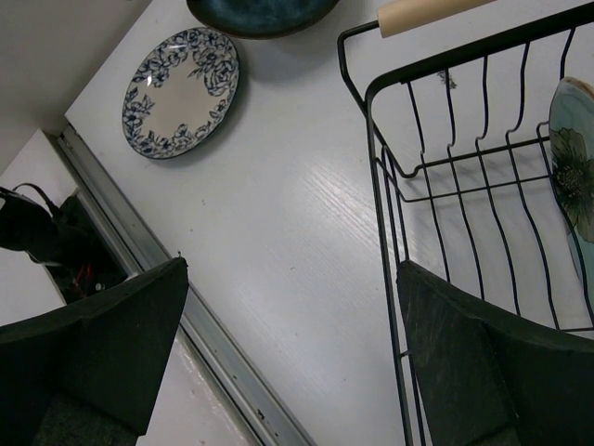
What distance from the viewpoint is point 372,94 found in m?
0.264

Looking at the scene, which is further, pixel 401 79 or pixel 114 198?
pixel 114 198

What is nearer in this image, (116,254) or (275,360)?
(275,360)

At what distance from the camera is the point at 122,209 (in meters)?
0.554

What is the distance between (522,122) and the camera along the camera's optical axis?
0.365 m

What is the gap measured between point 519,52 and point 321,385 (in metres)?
0.408

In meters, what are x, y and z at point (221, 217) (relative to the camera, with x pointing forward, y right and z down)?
(0.477, -0.109, -0.003)

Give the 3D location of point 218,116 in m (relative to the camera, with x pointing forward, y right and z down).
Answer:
(0.507, -0.120, -0.144)

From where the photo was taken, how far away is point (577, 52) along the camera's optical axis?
0.361m

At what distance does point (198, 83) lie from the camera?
1.779ft

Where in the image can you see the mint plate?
[575, 167]

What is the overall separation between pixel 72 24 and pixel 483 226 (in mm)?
710

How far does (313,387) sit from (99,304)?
33.1 centimetres

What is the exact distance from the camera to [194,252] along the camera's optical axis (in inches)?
18.94

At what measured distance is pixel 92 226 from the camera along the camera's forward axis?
55.7cm

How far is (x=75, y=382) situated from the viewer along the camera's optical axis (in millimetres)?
77

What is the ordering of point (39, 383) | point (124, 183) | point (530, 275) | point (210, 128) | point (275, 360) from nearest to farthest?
point (39, 383)
point (530, 275)
point (275, 360)
point (210, 128)
point (124, 183)

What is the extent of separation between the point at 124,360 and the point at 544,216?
0.362m
